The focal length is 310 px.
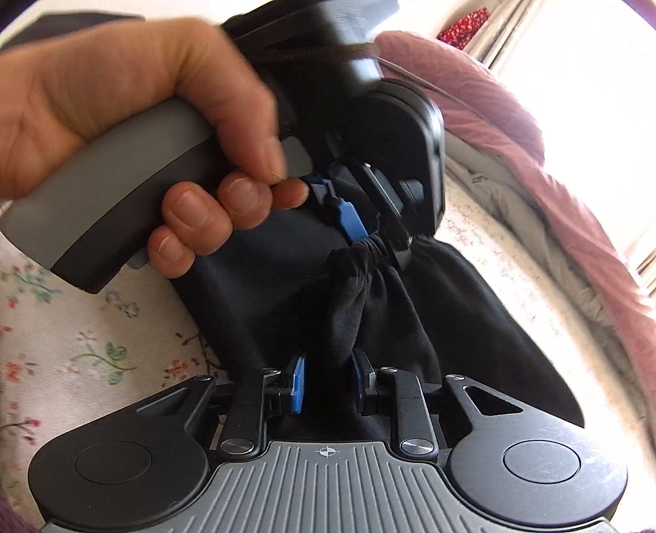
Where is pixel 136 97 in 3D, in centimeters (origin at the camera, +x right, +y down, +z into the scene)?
(-5.8, -5.7, 6.6)

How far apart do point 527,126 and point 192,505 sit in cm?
79.6

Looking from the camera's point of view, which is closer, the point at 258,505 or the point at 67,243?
the point at 258,505

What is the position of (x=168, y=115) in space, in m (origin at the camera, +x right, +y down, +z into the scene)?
(-0.054, -0.057, 0.082)

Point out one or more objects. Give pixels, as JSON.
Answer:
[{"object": "black pants", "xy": [349, 320]}]

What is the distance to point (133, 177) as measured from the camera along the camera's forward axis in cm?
8.2

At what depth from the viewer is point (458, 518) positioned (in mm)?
36

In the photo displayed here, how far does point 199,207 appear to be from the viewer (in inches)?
3.71

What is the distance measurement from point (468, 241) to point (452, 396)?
349mm

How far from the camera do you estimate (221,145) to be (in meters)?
0.097

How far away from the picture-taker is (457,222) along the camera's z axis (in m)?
0.402

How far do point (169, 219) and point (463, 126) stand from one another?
662 mm

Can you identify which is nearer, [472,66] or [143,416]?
[143,416]

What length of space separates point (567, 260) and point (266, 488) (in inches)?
26.58

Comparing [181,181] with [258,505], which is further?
[181,181]

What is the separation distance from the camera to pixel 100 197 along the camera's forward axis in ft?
0.247

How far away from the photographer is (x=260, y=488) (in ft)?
0.148

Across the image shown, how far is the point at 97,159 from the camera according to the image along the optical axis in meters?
0.071
